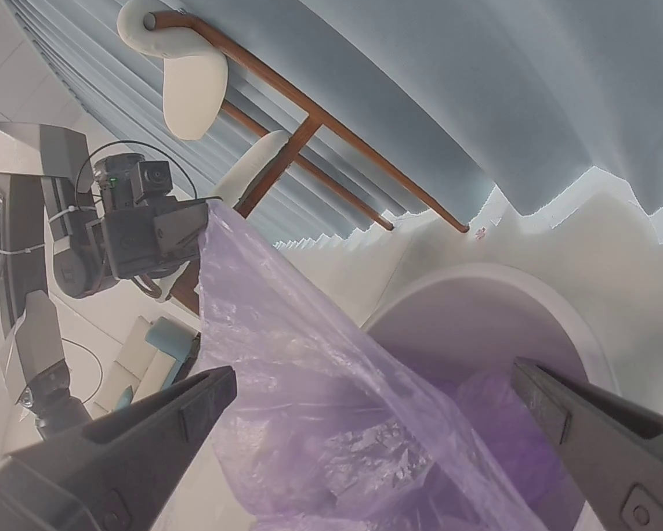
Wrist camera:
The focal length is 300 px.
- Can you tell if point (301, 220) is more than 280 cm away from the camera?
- no
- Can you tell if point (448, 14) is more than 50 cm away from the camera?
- no
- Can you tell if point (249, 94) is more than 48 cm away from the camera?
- yes
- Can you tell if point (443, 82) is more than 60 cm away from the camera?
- no
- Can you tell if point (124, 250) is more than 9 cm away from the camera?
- yes
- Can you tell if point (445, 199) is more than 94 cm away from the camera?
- no
